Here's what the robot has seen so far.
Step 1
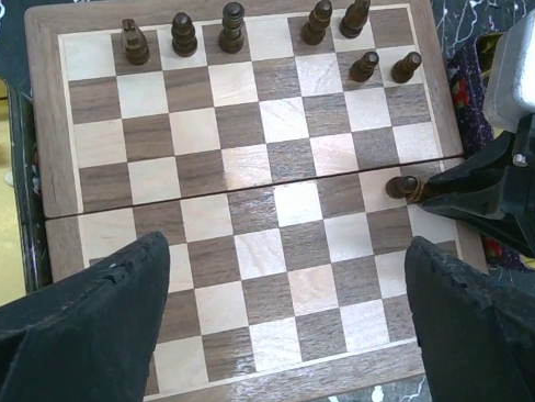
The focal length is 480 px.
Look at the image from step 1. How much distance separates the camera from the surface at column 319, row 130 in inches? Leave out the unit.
13.0
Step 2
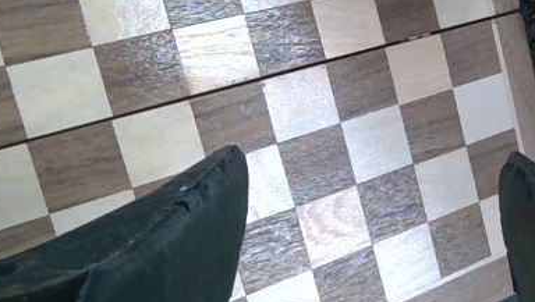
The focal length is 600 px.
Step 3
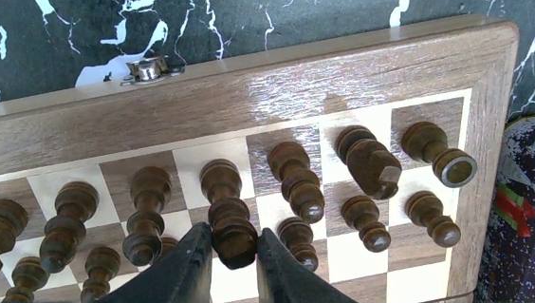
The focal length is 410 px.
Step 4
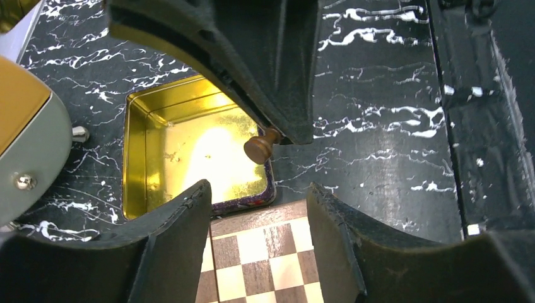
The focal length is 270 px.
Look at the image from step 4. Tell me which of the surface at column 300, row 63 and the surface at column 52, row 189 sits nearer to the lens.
surface at column 300, row 63
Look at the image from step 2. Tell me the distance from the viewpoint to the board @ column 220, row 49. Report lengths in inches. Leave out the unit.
10.2
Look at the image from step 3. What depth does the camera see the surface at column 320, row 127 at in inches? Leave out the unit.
6.8
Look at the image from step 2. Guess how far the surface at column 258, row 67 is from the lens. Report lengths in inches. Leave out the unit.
10.4
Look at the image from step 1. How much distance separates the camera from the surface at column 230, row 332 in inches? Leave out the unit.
12.2
